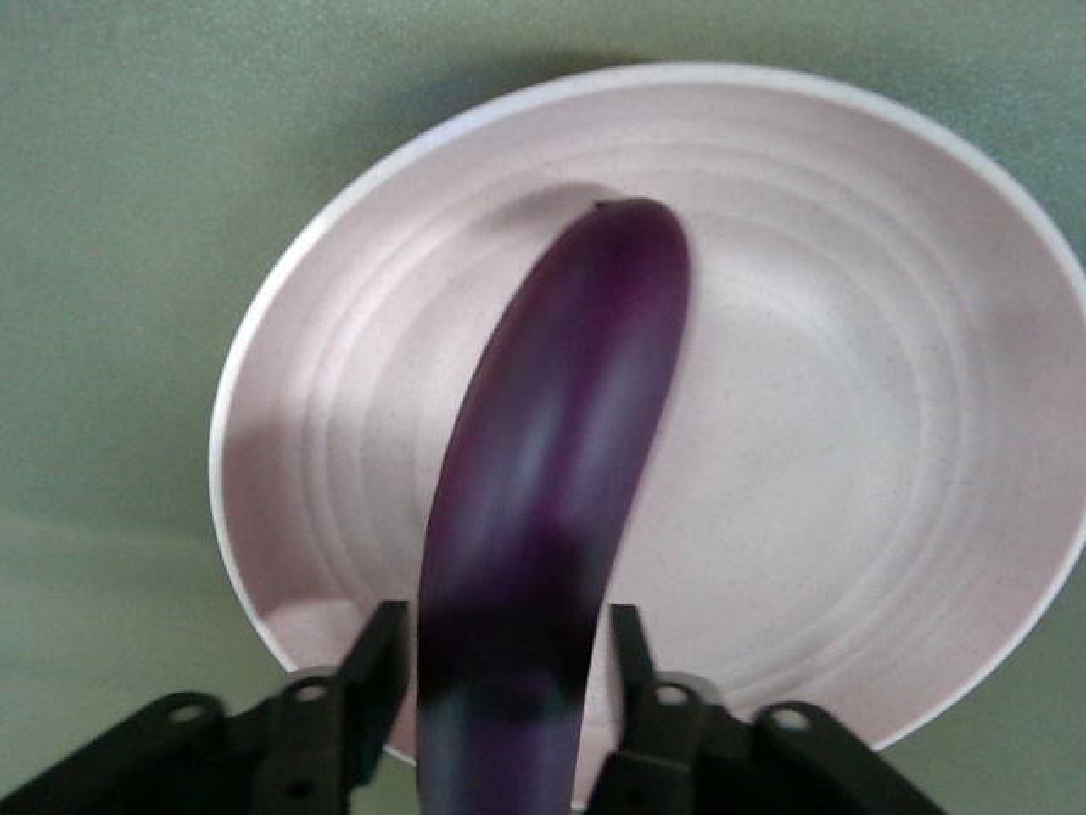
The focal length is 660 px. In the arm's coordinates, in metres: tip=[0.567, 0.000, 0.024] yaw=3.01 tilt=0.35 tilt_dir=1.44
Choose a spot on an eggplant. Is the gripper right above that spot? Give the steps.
Eggplant: pixel (552, 493)
Spot straight below the gripper: (507, 663)
Gap right in the image: about 0.013 m
Gap up in the image: about 0.062 m
Image right, in the arm's axes = (cos(yaw), sin(yaw)) = (cos(3.01), sin(3.01)) = (-0.991, 0.131)
Image up, in the arm's axes = (-sin(yaw), cos(yaw)) = (-0.131, -0.991)
Move = gap right * image right + gap up * image up = 0.013 * (-0.991, 0.131) + 0.062 * (-0.131, -0.991) = (-0.021, -0.060) m
Target = tip + move = (0.567, 0.000) + (-0.021, -0.060) = (0.546, -0.060) m
Distance to move = sqrt((-0.021)^2 + (-0.060)^2) = 0.064 m
Lined up (within 0.02 m)? 0.064 >= 0.02, so no
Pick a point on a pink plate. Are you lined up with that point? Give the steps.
Pink plate: pixel (849, 427)
Spot straight below the gripper: (507, 663)
Gap right in the image: about 0.086 m
Gap up in the image: about 0.054 m
Image right, in the arm's axes = (cos(yaw), sin(yaw)) = (cos(3.01), sin(3.01)) = (-0.991, 0.131)
Image up, in the arm's axes = (-sin(yaw), cos(yaw)) = (-0.131, -0.991)
Move = gap right * image right + gap up * image up = 0.086 * (-0.991, 0.131) + 0.054 * (-0.131, -0.991) = (-0.092, -0.042) m
Target = tip + move = (0.567, 0.000) + (-0.092, -0.042) = (0.475, -0.042) m
Distance to move = sqrt((-0.092)^2 + (-0.042)^2) = 0.101 m
Lined up (within 0.02 m)? 0.101 >= 0.02, so no
